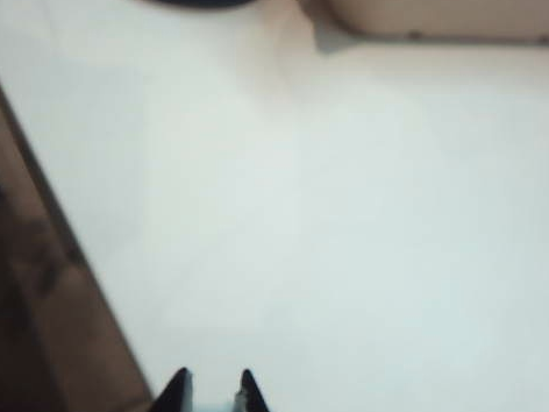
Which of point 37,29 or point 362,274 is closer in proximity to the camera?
point 362,274

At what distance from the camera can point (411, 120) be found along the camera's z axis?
0.24 meters

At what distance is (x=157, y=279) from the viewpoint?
18.2 centimetres

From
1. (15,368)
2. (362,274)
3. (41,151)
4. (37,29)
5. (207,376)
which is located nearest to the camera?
(207,376)

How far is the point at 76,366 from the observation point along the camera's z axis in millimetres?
890

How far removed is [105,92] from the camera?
0.23 meters

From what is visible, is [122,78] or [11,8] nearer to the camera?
[122,78]

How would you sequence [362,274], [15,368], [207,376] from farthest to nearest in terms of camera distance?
[15,368] → [362,274] → [207,376]

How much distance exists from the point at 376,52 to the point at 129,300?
6.85 inches

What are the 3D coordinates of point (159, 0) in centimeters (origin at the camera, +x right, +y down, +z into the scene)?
(-6.1, -11.0, 27.7)

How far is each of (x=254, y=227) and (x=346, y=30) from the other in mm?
135

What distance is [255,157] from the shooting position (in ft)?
0.72

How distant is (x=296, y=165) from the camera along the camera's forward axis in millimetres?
218

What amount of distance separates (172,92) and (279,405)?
143 mm

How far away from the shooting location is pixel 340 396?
16.5 centimetres

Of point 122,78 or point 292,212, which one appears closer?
point 292,212

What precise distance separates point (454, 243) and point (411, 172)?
35 millimetres

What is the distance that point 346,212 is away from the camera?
20.6 cm

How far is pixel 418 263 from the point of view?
0.640 ft

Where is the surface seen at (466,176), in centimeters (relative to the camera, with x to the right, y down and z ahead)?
(8.0, -1.2, 22.3)

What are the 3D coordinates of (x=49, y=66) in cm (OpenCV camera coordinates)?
(-10.4, -6.4, 24.1)

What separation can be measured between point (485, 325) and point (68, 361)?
0.85 metres

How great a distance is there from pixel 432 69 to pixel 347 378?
0.539 ft
